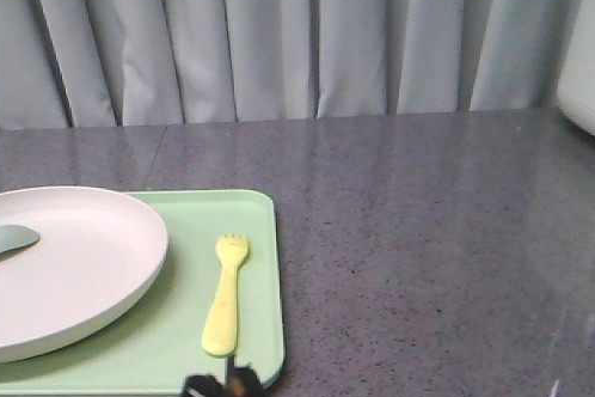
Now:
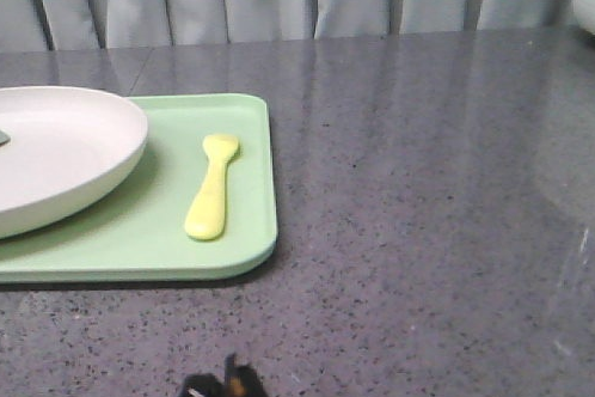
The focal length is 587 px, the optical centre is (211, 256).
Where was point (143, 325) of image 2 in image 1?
out of view
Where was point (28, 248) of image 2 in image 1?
[62, 361]
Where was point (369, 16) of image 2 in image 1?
[368, 97]
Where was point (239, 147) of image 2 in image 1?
[249, 250]
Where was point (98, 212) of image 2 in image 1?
[123, 321]
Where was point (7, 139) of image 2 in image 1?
[39, 237]
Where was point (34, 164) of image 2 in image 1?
[63, 266]
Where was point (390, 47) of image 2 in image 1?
[387, 130]
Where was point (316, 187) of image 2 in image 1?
[318, 295]
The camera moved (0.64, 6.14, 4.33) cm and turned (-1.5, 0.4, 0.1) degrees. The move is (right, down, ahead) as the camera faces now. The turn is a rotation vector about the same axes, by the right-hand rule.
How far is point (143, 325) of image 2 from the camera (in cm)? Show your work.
In image 1: out of view, so can't triangulate
Depth ≈ 27.2 cm
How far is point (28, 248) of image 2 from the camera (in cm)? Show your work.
In image 1: (62, 361)
Lens distortion: small
With the camera's turn undone = (62, 361) rotated by (1.5, -0.4, -0.1) degrees = (58, 346)
Shift in y = 346 − 248 = 98 px
Pixels from centre = 346 − 256 = 90 px
Depth = (focal length × move down − pixels from centre × move ahead) / shift = (587 × 6.14 − 90 × 4.33) / 98 = (3604.18 − 389.7) / 98 = 3214.48 / 98 = 32.8 cm
